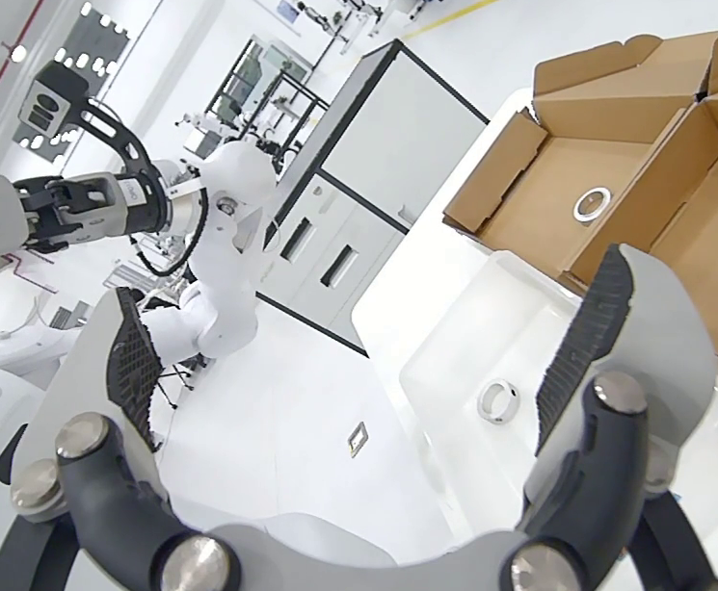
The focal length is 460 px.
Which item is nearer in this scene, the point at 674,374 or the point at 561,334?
the point at 674,374

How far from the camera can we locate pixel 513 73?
2798 millimetres

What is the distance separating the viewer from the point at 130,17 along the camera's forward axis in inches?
204.56

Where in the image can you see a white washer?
[595,203]

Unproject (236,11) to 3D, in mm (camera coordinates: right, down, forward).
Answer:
(-1483, -3319, 5212)

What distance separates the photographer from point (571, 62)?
70.4cm

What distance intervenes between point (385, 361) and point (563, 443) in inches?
30.24

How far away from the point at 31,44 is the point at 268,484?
5396mm

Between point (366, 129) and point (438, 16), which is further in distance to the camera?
point (438, 16)

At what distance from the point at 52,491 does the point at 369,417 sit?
2.190 metres

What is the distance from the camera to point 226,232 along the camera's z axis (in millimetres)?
529

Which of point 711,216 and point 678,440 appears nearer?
point 678,440

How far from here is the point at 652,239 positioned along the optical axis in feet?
1.509

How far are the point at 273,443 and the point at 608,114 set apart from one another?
287.5 cm

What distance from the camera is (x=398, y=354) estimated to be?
81.2 cm

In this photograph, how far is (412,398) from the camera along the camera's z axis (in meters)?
0.529

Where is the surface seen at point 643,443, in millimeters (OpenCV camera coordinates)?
(43, 23, 69)

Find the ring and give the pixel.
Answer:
(498,400)

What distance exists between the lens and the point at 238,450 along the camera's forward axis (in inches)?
134.60
